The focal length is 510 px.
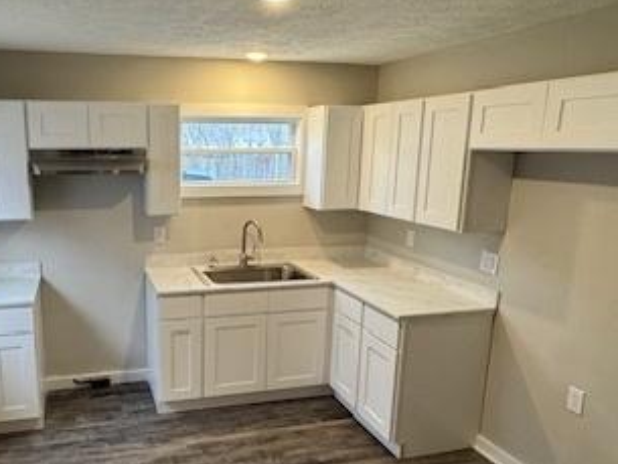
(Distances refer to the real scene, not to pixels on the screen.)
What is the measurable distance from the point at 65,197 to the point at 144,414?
5.38ft

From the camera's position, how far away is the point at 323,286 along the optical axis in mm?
3650

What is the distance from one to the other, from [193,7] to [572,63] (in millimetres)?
1869

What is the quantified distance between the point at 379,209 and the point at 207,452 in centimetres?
201

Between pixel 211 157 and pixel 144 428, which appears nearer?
pixel 144 428

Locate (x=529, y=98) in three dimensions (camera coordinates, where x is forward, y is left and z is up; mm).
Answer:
(2702, -979, 619)

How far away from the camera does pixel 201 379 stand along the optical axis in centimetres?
338

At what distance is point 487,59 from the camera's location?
131 inches

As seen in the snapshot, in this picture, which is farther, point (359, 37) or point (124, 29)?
point (359, 37)

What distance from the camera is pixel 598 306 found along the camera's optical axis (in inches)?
107

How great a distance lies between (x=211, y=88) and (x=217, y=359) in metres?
1.97

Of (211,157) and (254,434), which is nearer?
(254,434)

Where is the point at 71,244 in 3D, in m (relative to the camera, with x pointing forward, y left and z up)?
(3.44, 1.75, -0.09)

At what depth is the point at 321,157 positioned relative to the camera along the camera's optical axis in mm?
3904

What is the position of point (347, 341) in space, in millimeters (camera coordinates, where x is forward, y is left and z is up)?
(3555, -210, -749)

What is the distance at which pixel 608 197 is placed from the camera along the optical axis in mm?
2680

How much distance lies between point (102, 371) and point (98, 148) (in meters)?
1.72

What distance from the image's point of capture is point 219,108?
377 centimetres

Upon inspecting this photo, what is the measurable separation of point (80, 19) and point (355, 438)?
2.95 m

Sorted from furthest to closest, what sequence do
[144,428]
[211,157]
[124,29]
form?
[211,157] > [144,428] > [124,29]

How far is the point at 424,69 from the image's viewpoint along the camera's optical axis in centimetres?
386

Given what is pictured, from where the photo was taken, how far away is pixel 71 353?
11.6ft

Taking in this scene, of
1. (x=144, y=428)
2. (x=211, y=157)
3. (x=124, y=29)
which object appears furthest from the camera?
(x=211, y=157)
